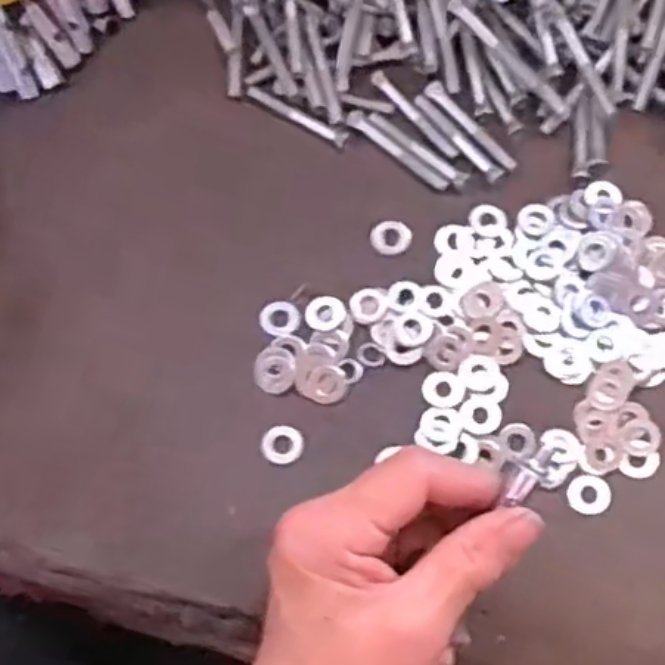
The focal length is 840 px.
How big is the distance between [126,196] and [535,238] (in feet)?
0.62

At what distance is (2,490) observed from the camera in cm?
35.1

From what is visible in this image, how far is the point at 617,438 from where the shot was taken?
34.8 centimetres

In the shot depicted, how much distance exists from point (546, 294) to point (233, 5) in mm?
213

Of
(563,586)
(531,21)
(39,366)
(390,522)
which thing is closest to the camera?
(390,522)

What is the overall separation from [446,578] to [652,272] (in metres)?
0.18

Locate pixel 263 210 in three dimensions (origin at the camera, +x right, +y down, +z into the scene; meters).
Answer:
(-0.030, -0.054, 0.396)

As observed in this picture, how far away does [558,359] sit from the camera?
14.24 inches

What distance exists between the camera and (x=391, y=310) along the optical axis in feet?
1.23

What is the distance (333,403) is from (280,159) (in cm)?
12.0

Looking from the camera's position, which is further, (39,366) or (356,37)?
(356,37)

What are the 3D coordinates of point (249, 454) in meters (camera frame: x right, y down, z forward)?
(-0.034, 0.053, 0.356)

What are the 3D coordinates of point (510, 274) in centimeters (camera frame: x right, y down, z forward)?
(8.1, -2.5, 37.7)

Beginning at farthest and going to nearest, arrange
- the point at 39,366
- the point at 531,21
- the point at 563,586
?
the point at 531,21, the point at 39,366, the point at 563,586

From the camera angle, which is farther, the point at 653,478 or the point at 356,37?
the point at 356,37

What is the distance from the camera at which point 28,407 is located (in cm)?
36.3

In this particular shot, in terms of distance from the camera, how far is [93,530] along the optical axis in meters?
0.35

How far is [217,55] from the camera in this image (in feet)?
1.41

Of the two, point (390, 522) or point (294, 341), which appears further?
point (294, 341)

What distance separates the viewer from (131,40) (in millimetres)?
440

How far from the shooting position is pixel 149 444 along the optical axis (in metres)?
0.36

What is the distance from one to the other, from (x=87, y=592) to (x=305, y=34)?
0.27 m

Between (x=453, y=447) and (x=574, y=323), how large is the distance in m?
0.08
